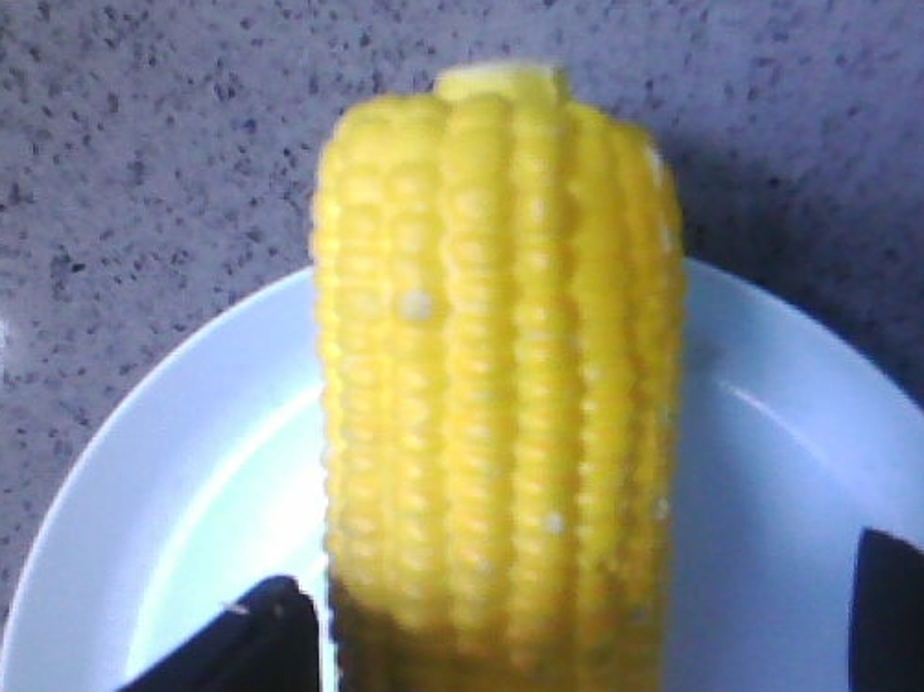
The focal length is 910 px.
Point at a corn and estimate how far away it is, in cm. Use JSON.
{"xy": [498, 227], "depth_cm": 10.6}
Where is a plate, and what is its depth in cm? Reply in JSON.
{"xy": [192, 499], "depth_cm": 17.3}
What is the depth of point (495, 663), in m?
0.112
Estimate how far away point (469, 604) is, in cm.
11.1
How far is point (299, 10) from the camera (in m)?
0.185
